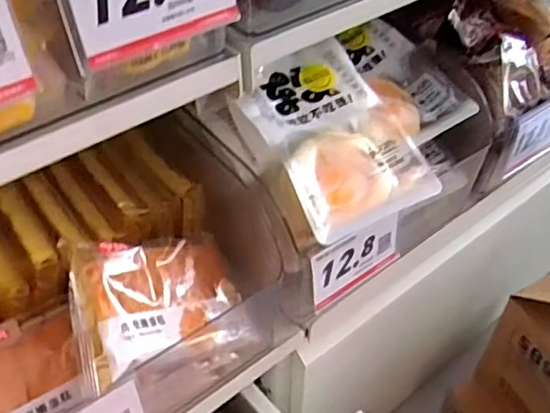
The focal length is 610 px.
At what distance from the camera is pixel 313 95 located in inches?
19.62

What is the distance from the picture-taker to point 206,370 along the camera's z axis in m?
0.477

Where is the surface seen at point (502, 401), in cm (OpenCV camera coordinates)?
(29.7, 25.4, 78.3)

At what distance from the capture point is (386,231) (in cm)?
51.2

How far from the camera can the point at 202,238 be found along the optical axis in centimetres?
52.9

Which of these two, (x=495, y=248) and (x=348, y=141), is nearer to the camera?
(x=348, y=141)

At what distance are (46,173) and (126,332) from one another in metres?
0.202

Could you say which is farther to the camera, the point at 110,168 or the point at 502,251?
the point at 502,251

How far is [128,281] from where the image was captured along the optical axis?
0.433 metres

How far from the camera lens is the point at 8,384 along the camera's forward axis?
1.328 feet

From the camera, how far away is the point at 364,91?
504 mm

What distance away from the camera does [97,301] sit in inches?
16.01

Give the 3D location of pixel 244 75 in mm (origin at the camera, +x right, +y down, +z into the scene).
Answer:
(-20, -89, 413)

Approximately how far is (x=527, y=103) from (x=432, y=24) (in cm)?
12.2

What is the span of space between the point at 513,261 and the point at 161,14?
853 mm

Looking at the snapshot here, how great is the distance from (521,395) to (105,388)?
57.8 centimetres

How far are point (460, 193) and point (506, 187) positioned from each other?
136 millimetres

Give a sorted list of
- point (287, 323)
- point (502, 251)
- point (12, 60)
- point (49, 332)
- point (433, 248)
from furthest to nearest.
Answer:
point (502, 251), point (433, 248), point (287, 323), point (49, 332), point (12, 60)

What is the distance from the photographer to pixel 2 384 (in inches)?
15.88

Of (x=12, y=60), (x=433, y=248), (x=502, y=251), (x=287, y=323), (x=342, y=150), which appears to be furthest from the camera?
(x=502, y=251)

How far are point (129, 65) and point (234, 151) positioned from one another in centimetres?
16.5

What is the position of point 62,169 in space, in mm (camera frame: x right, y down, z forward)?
(-187, -32, 541)

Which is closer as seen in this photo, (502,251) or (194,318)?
(194,318)
